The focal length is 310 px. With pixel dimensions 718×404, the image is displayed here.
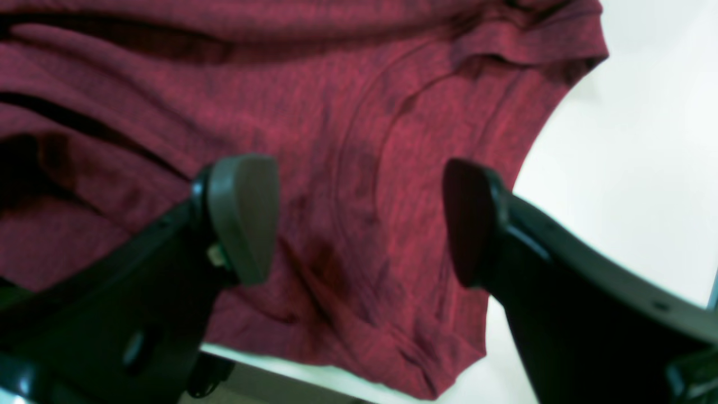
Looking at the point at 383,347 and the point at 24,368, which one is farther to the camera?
the point at 383,347

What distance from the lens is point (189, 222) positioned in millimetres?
71

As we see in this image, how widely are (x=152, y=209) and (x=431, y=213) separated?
111 mm

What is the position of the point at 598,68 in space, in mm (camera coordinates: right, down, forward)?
(111, -63, 143)

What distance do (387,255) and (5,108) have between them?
149 millimetres

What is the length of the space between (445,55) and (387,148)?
4.7 centimetres

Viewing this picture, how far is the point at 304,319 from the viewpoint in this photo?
0.406ft

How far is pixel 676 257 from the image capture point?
0.152 m

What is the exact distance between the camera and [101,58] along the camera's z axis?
0.118m

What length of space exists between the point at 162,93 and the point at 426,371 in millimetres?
153

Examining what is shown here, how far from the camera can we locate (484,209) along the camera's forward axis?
0.076 metres

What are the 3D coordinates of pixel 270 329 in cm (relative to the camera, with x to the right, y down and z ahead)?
(-3.6, 5.1, 12.3)

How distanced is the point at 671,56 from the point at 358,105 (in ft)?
0.511

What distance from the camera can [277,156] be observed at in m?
0.127

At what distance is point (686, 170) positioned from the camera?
15.0cm

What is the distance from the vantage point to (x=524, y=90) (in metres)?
0.134

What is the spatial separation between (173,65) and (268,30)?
4.1cm

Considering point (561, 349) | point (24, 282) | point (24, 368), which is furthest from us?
point (24, 282)

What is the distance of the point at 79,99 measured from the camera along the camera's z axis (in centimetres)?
11.5

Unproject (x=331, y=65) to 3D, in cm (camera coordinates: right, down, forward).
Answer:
(-1.2, -5.7, 12.8)

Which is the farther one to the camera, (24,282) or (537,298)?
(24,282)

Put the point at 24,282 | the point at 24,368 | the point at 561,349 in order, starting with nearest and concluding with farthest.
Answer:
the point at 24,368 < the point at 561,349 < the point at 24,282

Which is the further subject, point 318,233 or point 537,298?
point 318,233
